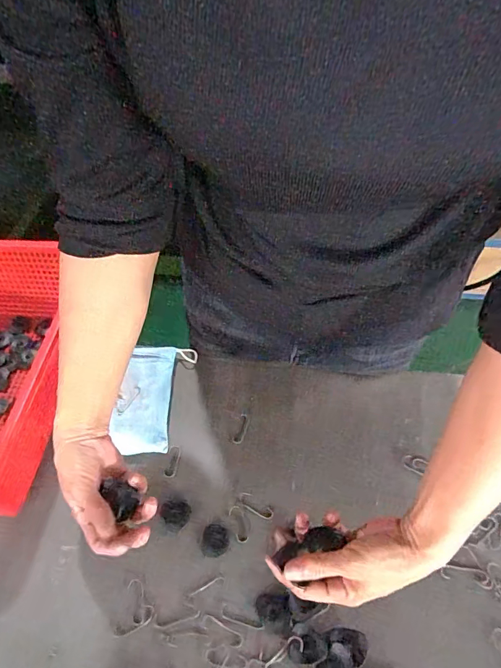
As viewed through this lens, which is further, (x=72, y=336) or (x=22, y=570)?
(x=22, y=570)

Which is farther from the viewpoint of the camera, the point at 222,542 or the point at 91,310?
the point at 222,542

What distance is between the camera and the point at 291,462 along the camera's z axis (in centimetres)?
50.6

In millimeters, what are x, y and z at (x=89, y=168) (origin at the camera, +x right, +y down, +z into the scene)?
(-121, -119, 323)

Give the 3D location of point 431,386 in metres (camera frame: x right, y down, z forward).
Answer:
(0.228, 0.075, 0.569)

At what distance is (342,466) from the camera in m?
0.507

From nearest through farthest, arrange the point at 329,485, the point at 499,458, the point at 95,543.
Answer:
the point at 499,458 < the point at 95,543 < the point at 329,485

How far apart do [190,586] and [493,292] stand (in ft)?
1.242

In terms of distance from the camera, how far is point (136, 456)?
49.4 centimetres

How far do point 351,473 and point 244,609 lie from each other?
199mm

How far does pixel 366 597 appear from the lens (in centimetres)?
33.0

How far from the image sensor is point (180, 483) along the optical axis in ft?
1.584

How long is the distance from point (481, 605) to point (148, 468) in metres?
0.375

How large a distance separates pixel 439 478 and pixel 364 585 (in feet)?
0.345

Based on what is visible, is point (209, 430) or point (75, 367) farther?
point (209, 430)

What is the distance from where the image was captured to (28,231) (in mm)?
1928

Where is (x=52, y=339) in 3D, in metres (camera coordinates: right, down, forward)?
(-0.229, 0.009, 0.466)

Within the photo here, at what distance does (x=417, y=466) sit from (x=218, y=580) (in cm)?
26.7

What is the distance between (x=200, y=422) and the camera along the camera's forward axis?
546 millimetres

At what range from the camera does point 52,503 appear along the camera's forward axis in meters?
0.463

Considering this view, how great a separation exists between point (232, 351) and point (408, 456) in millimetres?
249

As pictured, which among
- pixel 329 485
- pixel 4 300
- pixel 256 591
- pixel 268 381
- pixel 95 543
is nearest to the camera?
pixel 95 543

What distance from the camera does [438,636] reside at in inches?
15.12
